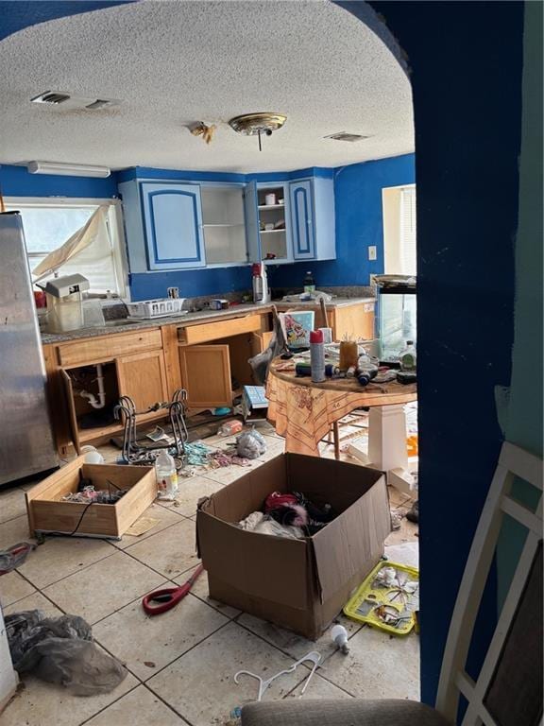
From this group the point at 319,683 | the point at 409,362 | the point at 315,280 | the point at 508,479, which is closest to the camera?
the point at 508,479

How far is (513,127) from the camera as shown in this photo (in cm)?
99

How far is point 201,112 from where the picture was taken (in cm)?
300

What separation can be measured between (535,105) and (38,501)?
2.76 metres

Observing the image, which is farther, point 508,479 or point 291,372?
point 291,372

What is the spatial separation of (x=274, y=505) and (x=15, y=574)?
49.4 inches

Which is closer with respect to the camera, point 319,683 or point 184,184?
point 319,683

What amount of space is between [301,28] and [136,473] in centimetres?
236

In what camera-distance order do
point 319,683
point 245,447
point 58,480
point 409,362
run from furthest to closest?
point 245,447
point 58,480
point 409,362
point 319,683

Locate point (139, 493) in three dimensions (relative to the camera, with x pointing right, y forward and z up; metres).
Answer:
(-0.73, 2.99, -0.72)

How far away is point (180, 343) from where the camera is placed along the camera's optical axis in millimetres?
4512

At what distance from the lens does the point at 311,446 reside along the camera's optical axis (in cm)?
268

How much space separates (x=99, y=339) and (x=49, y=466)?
3.15ft

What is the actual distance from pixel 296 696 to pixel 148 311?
3330mm

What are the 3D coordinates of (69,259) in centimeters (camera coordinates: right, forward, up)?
(-166, 445, 85)

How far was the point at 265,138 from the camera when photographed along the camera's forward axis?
3.81 meters

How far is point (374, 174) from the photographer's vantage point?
5.16 meters

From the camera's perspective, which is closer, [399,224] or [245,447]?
[245,447]

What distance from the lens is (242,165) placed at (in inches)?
194

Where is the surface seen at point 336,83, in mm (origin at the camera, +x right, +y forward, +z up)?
(317, 2668, 1369)

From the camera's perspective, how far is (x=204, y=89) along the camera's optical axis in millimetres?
2600

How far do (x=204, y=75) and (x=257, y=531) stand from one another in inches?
78.2

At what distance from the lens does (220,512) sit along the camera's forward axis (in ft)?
7.63
